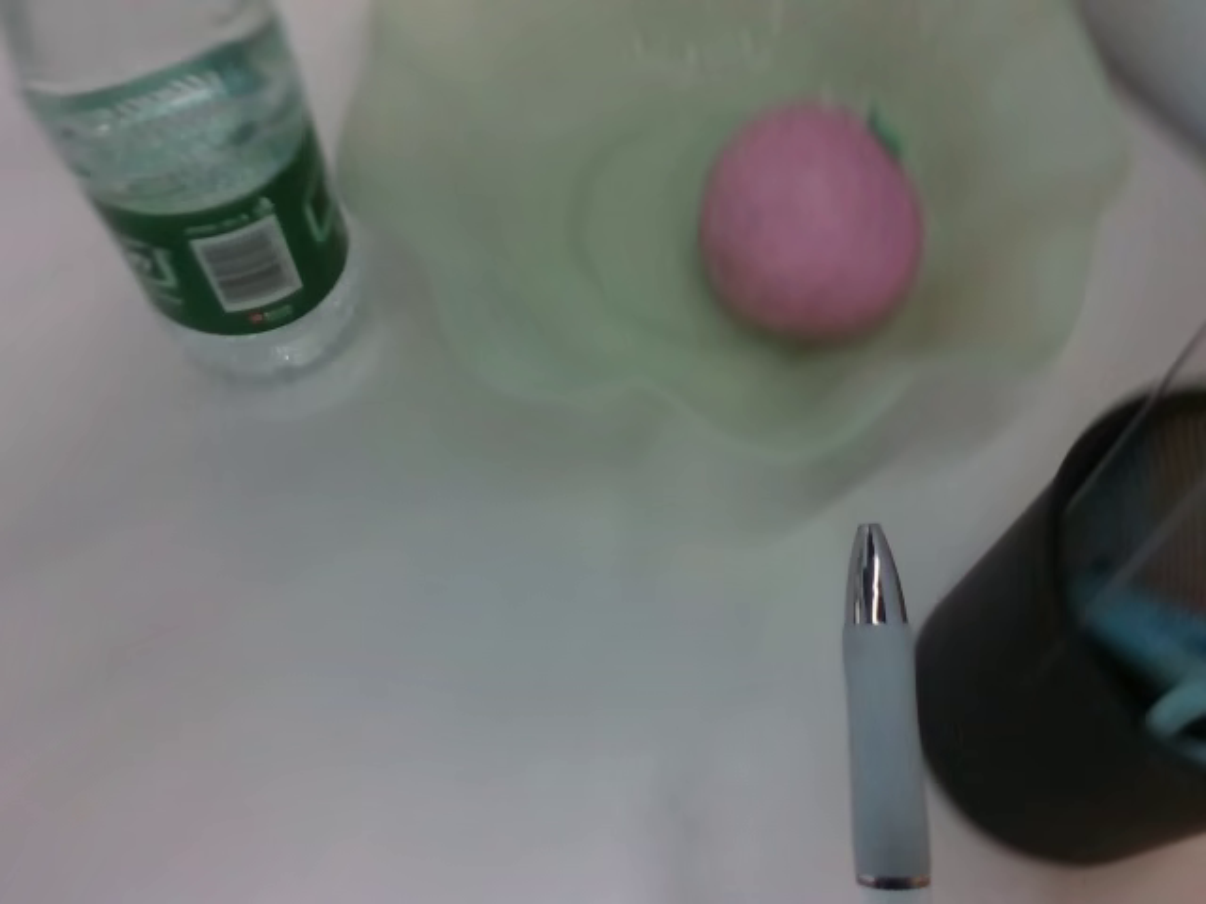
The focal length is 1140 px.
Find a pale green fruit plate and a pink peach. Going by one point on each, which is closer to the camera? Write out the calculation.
Pale green fruit plate: at (511, 283), depth ≈ 34.0 cm
Pink peach: at (811, 215), depth ≈ 30.7 cm
Compare the depths: 30.7 < 34.0
Answer: pink peach
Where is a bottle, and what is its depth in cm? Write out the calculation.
Position in the image: (210, 189)
Opposite edges: (104, 222), (320, 148)
Span in pixels = sqrt((320 - 104)^2 + (222 - 148)^2) = 228 px
Real span ≈ 5.4 cm
Distance = focal length * real span / span in pixels = 1140 * 5.4 / 228 = 27.0 cm
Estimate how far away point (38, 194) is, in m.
0.37
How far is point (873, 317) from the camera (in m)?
0.32
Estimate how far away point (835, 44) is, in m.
0.38
